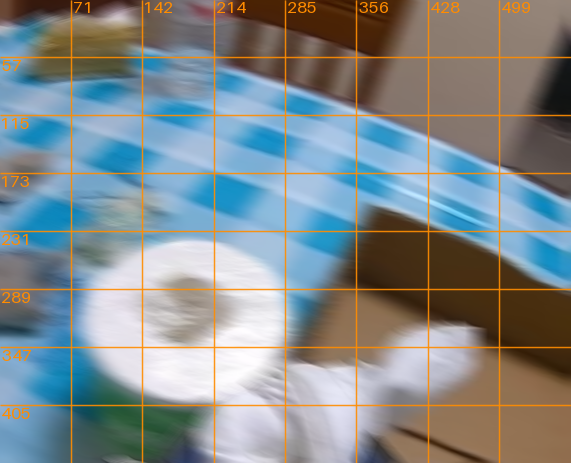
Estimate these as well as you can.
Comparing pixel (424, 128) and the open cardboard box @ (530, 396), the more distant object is pixel (424, 128).
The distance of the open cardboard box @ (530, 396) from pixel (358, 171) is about twenty-nine centimetres.
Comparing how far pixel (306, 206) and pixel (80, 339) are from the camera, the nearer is pixel (80, 339).
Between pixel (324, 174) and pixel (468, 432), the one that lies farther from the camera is pixel (324, 174).
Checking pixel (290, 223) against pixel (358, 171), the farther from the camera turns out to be pixel (358, 171).
